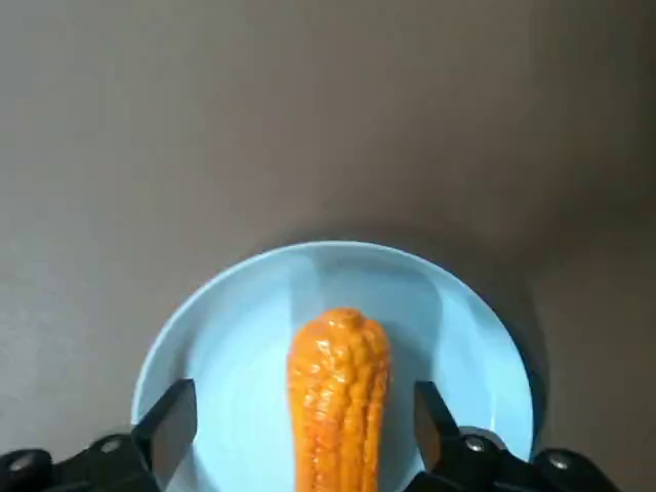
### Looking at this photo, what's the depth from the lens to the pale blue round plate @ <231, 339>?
19.1 centimeters

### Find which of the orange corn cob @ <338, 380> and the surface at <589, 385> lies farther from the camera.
The surface at <589, 385>

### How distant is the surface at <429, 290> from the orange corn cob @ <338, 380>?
6.4 centimeters

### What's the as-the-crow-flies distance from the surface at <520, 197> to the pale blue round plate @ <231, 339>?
15.4 centimeters

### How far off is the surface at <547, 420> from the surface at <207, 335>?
18.0 centimeters

